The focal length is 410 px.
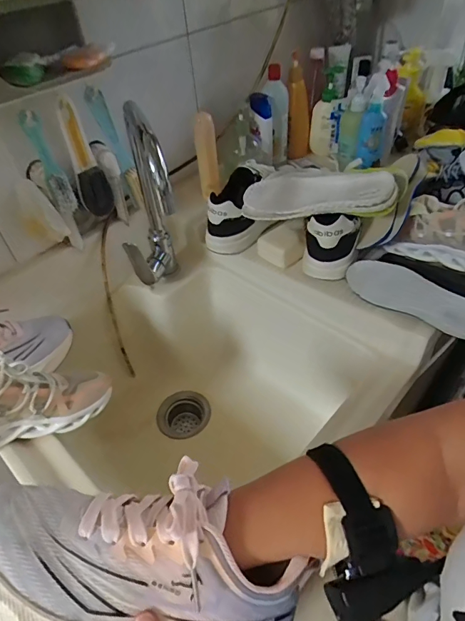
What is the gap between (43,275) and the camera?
0.695 meters

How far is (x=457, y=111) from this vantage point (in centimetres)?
112.6

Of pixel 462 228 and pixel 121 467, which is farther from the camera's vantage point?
pixel 121 467

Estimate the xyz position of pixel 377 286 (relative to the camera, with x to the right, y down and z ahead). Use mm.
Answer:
(225, -37, 629)

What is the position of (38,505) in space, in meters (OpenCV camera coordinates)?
(-0.134, 0.135, 0.280)

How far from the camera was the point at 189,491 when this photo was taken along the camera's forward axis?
0.941 ft

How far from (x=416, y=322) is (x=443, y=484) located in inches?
13.17

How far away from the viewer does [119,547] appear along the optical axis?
0.856 feet

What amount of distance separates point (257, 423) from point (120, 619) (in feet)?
1.922

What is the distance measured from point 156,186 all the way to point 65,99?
0.264m

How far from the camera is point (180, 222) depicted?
85.5 centimetres

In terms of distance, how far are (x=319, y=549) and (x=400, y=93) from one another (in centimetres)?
95.0

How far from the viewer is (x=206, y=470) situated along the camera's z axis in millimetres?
823

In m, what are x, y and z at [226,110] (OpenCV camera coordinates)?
(-0.012, -0.401, 0.815)

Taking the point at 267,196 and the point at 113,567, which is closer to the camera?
the point at 113,567

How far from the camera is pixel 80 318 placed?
2.437 ft

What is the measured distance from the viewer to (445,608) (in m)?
0.237

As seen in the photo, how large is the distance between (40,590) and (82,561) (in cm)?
2.7

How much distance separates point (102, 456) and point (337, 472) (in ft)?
2.081

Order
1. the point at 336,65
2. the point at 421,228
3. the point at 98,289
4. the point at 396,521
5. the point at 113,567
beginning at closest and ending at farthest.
the point at 113,567
the point at 396,521
the point at 421,228
the point at 98,289
the point at 336,65

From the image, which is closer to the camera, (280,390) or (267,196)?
(267,196)

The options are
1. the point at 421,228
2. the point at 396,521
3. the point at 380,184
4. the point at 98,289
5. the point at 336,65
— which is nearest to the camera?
the point at 396,521

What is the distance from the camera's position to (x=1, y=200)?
24.47 inches
